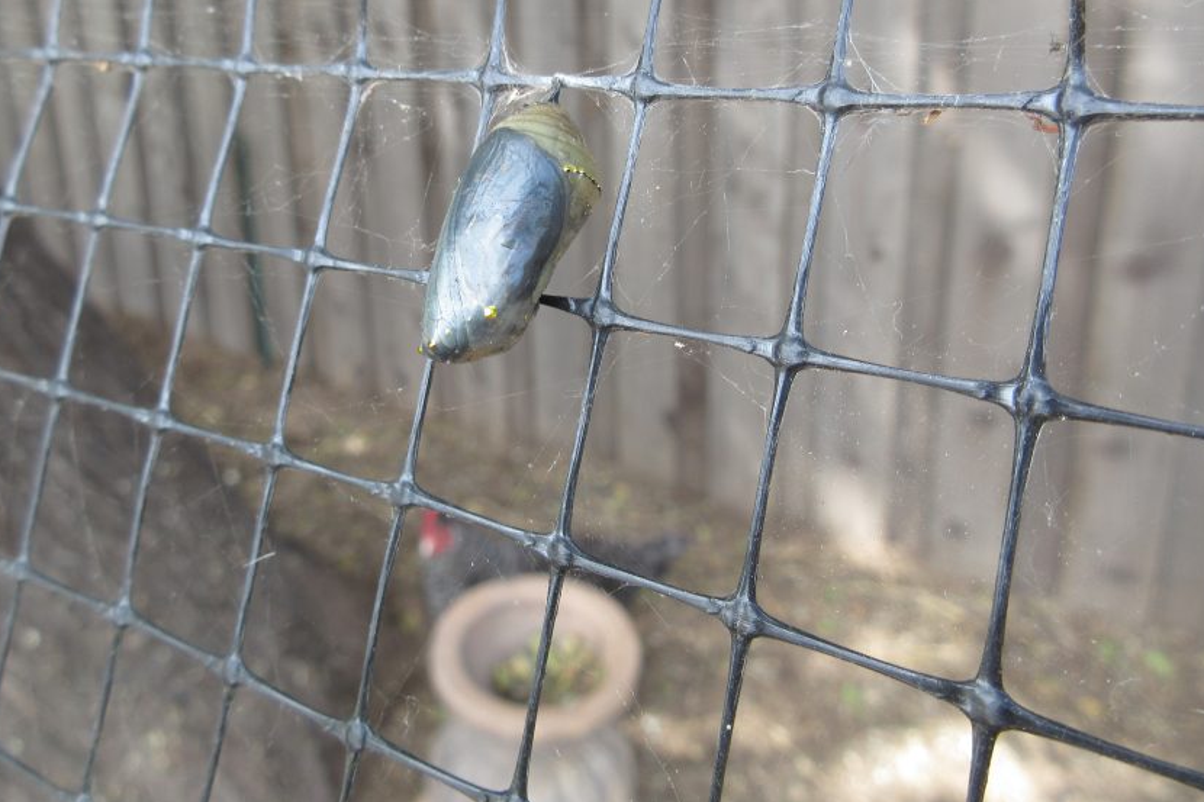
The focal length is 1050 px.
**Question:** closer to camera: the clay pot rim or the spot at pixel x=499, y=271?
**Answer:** The spot at pixel x=499, y=271.

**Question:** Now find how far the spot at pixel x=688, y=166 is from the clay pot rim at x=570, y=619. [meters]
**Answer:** Around 0.63 m.

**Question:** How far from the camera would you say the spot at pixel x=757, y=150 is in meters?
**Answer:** Around 1.44 m.

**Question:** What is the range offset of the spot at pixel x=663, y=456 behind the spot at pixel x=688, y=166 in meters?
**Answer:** Around 0.41 m.

